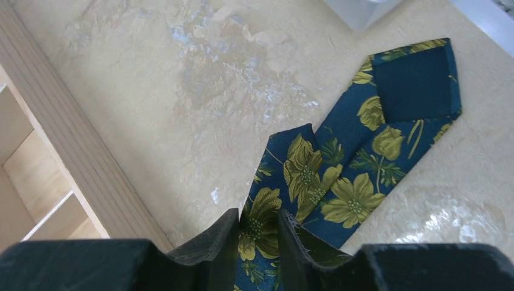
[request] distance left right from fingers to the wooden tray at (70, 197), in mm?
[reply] left: 140
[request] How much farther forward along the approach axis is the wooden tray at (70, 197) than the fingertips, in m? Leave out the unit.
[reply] 0.037
